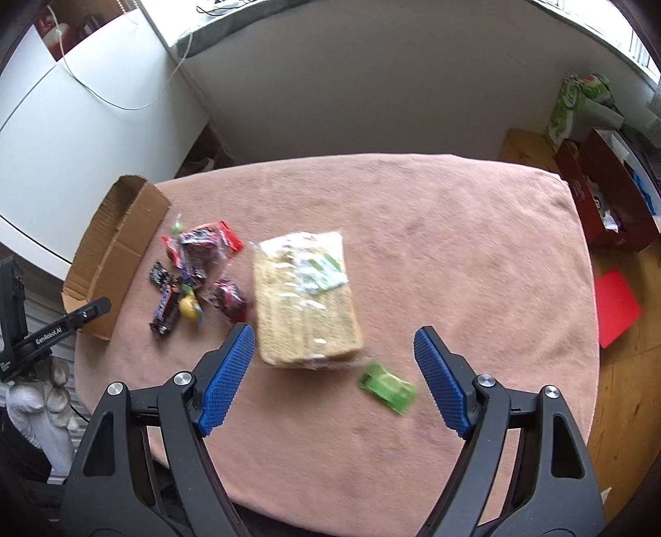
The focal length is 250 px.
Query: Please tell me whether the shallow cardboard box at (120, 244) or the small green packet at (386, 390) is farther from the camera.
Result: The shallow cardboard box.
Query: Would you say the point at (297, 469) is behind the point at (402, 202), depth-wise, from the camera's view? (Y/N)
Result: N.
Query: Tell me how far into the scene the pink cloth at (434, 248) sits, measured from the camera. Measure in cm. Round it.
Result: Roughly 22 centimetres.
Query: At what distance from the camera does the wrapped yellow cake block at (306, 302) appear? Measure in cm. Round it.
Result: Roughly 18 centimetres.
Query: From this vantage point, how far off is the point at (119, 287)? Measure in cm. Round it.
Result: Roughly 27 centimetres.
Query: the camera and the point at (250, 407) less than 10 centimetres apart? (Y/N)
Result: N.
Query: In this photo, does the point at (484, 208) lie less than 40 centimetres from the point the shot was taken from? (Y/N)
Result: Y.
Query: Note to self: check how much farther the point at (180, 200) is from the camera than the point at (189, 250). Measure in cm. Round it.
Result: Roughly 8 centimetres.
